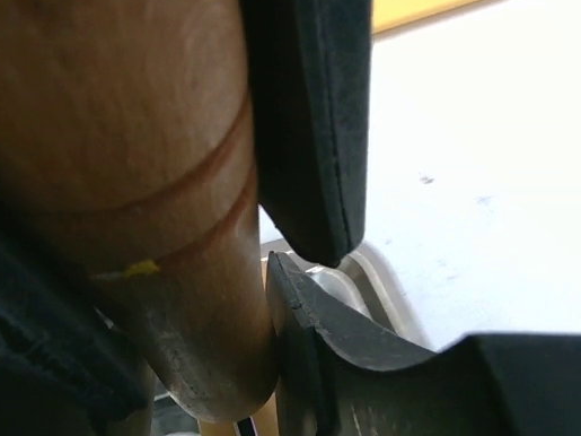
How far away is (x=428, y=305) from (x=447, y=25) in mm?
241

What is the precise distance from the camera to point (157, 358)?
0.259 feet

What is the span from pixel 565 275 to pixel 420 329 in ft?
0.298

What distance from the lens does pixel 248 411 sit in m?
0.111

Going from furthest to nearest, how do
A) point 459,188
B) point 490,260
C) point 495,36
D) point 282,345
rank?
1. point 495,36
2. point 459,188
3. point 490,260
4. point 282,345

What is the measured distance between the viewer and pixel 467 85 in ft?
1.210

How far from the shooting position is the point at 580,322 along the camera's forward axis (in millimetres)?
280

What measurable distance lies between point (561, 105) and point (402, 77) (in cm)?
10.8

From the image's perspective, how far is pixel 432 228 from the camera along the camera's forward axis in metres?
0.305

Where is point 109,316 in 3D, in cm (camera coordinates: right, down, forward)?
(-2.5, 1.4, 6.5)

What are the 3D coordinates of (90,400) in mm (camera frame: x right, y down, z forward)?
(-26, 24, 61)

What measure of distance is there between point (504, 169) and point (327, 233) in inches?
11.75

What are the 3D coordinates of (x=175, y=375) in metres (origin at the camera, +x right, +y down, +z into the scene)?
(-0.021, 0.028, 0.086)

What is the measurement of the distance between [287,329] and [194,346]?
33 millimetres

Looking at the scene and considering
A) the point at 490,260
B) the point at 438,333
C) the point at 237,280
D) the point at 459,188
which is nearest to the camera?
the point at 237,280

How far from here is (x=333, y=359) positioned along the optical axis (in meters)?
0.071

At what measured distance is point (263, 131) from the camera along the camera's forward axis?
0.195 feet

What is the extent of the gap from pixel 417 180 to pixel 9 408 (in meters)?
0.302

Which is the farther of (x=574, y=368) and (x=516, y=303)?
(x=516, y=303)

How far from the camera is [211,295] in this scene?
6.7 centimetres

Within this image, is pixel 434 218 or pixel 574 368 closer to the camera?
pixel 574 368

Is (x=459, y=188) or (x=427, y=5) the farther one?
(x=427, y=5)

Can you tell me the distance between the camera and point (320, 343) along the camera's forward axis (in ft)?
0.265
